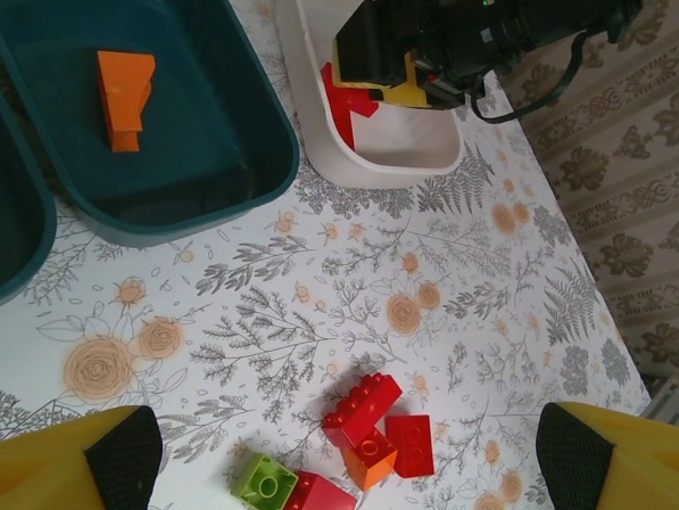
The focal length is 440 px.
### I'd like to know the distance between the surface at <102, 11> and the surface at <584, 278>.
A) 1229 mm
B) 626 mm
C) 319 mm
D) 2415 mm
B) 626 mm

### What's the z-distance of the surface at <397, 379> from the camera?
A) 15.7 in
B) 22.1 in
A) 15.7 in

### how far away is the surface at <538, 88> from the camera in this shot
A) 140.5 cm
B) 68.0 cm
B) 68.0 cm

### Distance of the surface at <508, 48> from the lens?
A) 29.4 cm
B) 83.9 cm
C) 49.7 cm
A) 29.4 cm

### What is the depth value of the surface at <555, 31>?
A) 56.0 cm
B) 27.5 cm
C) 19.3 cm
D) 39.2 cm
B) 27.5 cm

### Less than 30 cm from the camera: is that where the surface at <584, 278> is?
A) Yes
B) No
B) No

